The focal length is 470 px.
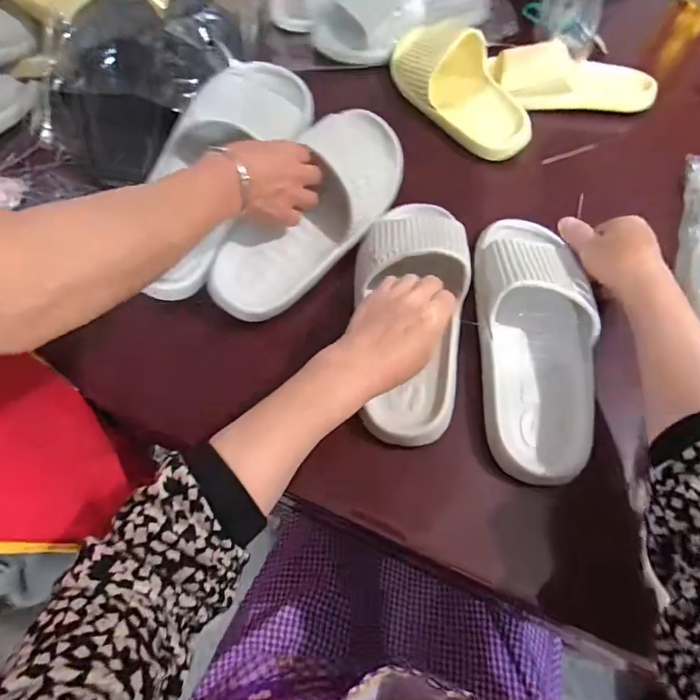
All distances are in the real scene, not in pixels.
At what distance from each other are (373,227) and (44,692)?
1.431 feet

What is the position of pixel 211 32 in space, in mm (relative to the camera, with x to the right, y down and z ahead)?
(-169, -388, 555)

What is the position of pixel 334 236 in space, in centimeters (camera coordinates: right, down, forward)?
(-1.7, -11.6, 47.7)

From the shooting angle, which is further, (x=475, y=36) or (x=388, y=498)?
(x=475, y=36)

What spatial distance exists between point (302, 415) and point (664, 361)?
0.925 feet

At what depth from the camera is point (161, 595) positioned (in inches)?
11.38

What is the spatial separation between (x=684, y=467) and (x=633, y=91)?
573 millimetres

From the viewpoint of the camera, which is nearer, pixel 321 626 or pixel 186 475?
pixel 186 475

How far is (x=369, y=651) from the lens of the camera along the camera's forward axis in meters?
0.544

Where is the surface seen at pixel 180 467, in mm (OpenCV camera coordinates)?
(-117, 80, 322)

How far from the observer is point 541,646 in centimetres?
57.5

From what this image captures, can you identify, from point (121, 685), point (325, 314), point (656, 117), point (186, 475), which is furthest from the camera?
point (656, 117)

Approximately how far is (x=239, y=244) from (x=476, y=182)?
36.5 cm

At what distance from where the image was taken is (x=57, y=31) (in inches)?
20.72

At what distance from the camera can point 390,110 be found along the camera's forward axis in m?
0.613

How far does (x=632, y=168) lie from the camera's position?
2.291 ft

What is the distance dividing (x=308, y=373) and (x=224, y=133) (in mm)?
245

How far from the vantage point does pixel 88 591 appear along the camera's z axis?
0.882 feet

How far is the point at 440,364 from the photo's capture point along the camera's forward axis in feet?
1.426

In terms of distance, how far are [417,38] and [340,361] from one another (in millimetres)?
514

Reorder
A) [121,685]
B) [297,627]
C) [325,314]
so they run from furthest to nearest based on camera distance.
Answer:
[297,627] > [325,314] > [121,685]

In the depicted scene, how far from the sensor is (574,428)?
41.0cm

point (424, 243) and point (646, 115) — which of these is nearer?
point (424, 243)
